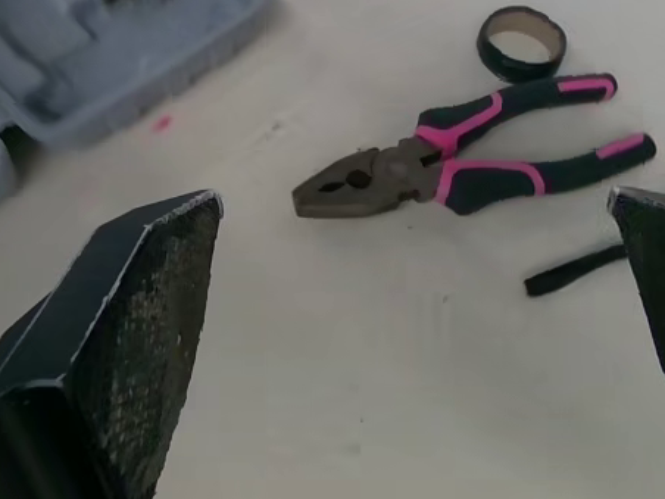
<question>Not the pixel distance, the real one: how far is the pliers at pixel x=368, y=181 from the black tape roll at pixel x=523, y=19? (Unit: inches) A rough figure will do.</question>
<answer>I get 5 inches.</answer>
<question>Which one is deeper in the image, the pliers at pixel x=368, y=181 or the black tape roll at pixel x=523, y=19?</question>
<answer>The black tape roll is more distant.</answer>
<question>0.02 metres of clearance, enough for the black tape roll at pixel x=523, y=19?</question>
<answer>nope</answer>
